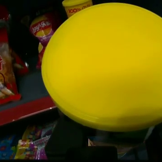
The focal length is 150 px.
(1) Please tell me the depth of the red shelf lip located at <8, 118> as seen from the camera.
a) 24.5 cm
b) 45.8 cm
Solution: b
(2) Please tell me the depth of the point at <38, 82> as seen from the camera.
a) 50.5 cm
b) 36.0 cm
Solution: a
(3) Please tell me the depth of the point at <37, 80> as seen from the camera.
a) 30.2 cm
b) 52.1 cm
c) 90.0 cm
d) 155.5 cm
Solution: b
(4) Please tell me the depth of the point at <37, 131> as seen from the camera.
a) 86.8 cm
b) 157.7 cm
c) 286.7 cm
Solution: a
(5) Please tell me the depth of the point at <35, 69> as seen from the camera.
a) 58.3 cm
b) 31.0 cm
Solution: a
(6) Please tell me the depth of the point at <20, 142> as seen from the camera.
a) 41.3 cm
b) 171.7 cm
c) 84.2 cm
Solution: c
